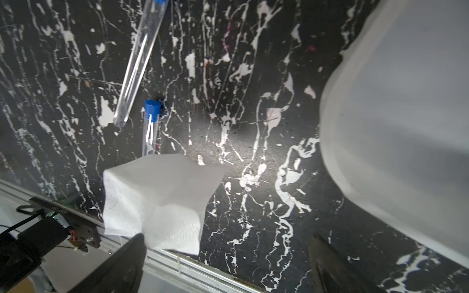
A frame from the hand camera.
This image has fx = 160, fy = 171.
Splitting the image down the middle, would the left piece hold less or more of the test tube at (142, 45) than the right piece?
More
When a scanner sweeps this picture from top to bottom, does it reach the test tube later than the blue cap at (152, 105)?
No
